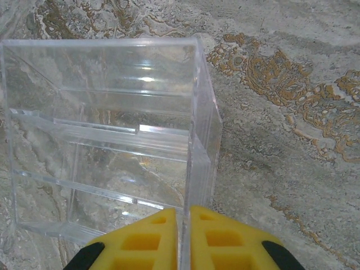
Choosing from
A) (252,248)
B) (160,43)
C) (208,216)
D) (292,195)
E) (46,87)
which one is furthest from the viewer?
(46,87)

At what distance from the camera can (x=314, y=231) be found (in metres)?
0.120

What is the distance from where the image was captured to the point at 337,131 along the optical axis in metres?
0.117

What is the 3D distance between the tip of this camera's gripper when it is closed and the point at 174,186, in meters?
0.052

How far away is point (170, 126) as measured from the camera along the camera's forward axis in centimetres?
14.6

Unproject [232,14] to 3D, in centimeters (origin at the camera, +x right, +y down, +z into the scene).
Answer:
(3.2, -7.5, 13.5)

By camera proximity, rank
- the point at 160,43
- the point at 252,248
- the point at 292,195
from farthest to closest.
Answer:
the point at 160,43 → the point at 292,195 → the point at 252,248

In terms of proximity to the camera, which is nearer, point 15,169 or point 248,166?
point 248,166

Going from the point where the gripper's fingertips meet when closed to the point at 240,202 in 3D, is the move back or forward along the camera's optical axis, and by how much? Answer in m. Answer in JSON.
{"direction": "forward", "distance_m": 0.039}

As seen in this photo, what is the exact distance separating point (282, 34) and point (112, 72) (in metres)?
0.114

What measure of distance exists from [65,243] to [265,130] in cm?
17.2

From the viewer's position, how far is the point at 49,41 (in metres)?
0.178

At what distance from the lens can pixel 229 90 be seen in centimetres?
13.5

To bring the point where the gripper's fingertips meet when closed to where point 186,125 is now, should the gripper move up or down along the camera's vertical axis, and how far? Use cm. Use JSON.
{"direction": "up", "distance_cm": 4.2}

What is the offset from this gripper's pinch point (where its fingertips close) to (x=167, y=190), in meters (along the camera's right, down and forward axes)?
(-0.010, 0.001, 0.053)

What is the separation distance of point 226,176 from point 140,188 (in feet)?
0.196

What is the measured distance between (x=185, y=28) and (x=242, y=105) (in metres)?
0.064

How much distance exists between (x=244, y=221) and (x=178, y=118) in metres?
0.075

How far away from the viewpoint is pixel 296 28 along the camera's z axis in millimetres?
124

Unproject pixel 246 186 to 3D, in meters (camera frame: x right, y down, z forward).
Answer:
(0.039, 0.031, 0.131)

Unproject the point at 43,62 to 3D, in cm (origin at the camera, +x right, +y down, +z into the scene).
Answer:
(-11.5, -6.1, 18.2)

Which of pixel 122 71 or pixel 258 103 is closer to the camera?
pixel 258 103

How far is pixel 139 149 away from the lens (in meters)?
0.153

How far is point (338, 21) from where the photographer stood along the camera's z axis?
118mm

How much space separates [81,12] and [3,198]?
173mm

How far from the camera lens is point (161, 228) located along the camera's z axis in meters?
0.073

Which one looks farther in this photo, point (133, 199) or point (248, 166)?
point (133, 199)
